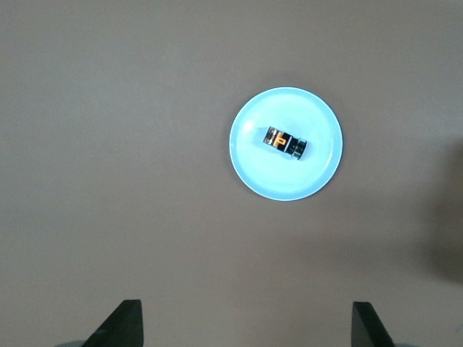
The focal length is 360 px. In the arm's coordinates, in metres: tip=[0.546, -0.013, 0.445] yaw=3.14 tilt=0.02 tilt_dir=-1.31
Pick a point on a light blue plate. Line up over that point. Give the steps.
Light blue plate: pixel (279, 177)
Going straight down, the gripper lands at: (265, 204)
Error right in the picture ~ 0.026 m
Error up in the picture ~ 0.046 m
Picture right, in the arm's axes = (cos(yaw), sin(yaw)) = (cos(3.14), sin(3.14)) = (-1.000, 0.002)
Picture up, in the arm's axes = (-sin(yaw), cos(yaw)) = (-0.002, -1.000)
Move = error right * picture right + error up * picture up = 0.026 * (-1.000, 0.002) + 0.046 * (-0.002, -1.000) = (-0.026, -0.046) m
New position = tip + move = (0.546, -0.013) + (-0.026, -0.046) = (0.520, -0.059) m
Distance to move = sqrt((-0.026)**2 + (-0.046)**2) = 0.053 m
Lined up before moving (within 0.02 m)? 0.053 >= 0.02, so no
